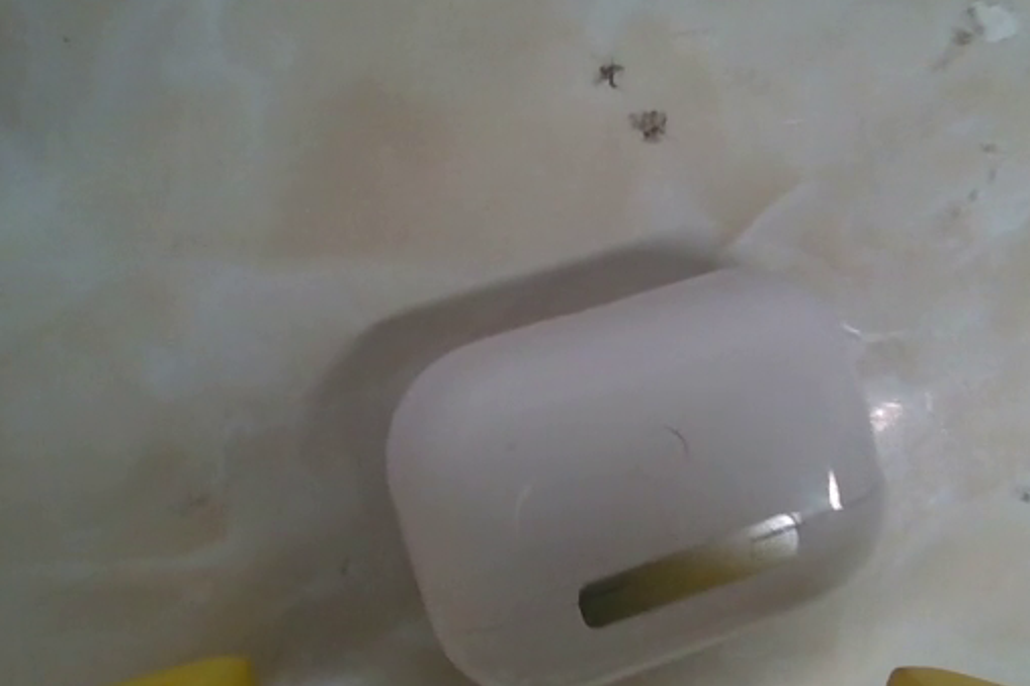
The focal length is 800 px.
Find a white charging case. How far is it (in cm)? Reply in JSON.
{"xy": [630, 478], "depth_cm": 8.9}
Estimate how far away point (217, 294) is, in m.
0.096
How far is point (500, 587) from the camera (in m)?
0.089
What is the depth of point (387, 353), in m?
0.101
